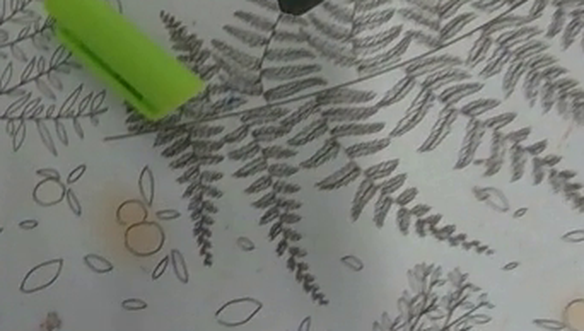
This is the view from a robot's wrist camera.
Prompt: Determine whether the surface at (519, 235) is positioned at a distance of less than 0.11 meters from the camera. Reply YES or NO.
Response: NO

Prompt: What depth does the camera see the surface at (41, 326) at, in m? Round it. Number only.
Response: 0.16

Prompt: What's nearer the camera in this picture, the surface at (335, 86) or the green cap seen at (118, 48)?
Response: green cap seen at (118, 48)

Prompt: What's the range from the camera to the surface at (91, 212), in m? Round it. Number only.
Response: 0.17

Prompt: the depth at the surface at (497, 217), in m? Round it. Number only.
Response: 0.20

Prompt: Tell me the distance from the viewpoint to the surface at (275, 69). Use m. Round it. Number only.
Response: 0.18

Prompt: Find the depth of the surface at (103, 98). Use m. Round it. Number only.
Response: 0.17

